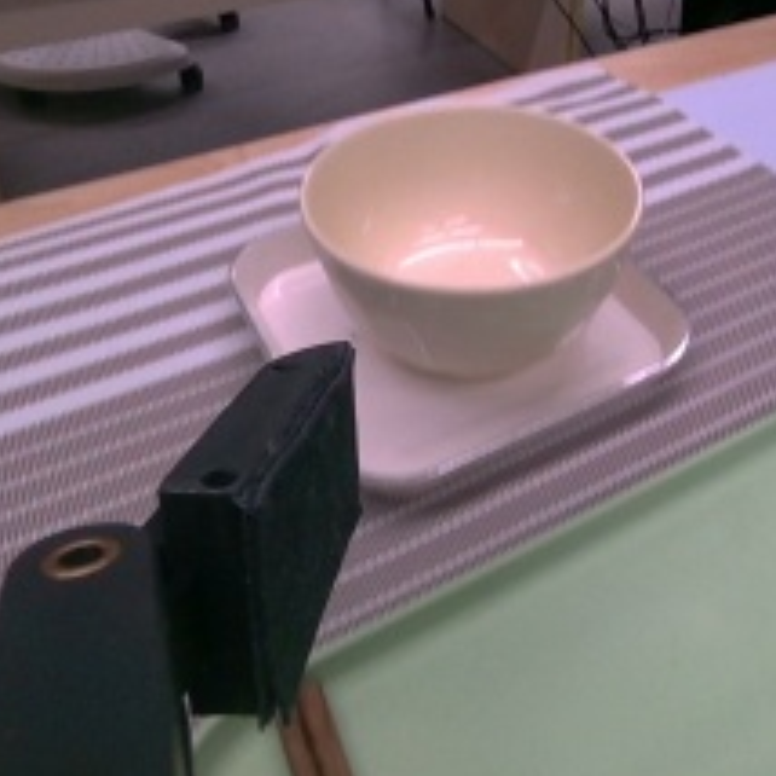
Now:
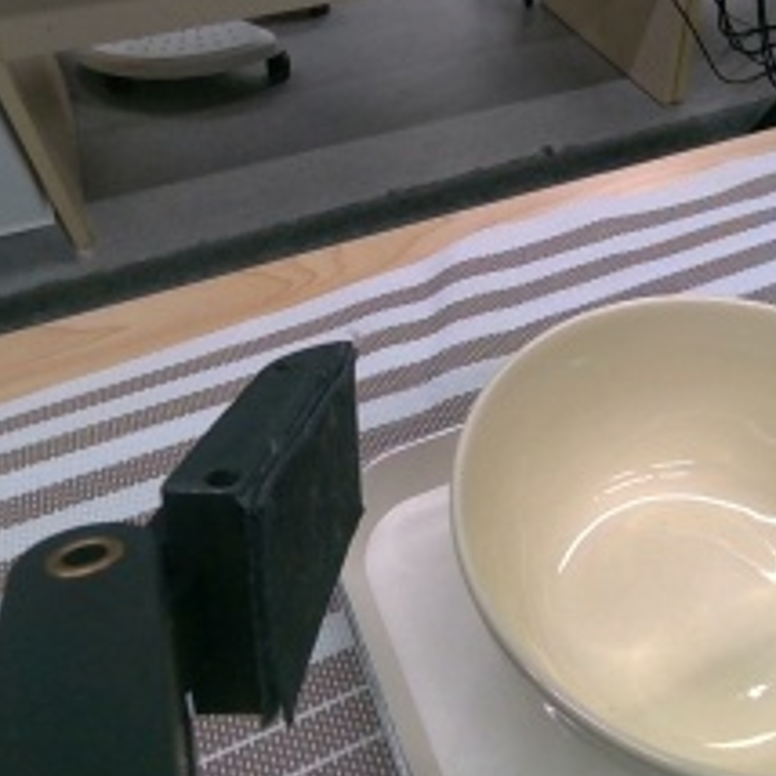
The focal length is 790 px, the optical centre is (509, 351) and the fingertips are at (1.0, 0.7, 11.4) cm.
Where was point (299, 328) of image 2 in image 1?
[209, 187]
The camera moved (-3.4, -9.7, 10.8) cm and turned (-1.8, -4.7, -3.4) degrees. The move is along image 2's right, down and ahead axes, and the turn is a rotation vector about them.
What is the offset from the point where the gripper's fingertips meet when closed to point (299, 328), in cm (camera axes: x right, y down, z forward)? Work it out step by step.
Same point in image 1: (209, 187)
Lens distortion: small
With the camera's turn undone = (209, 187) rotated by (1.8, 4.7, 3.4) degrees = (290, 150)
Disparity in y = 150 - 328 = -178 px
Pixels from centre = 150 - 351 = -201 px
Depth = (focal length · move down - pixels from centre · move ahead) / disparity = (790 · (-9.7) - (-201) · 10.8) / (-178) = (-7663 - (-2170.8)) / (-178) = -5492.2 / (-178) = 30.9 cm
Right of the camera = (x - centre x) · depth / focal length = (299 - 509) · 30.9 / 790 = -8.2 cm
Down from the camera = (y - centre y) · depth / focal length = (328 - 351) · 30.9 / 790 = -0.9 cm
From the fingertips = (right, down, depth) - fingertips = (-8.2, -0.9, 30.9) - (1.0, 0.7, 11.4) = (-9.2, -1.6, 19.5) cm
Between the fingers? no
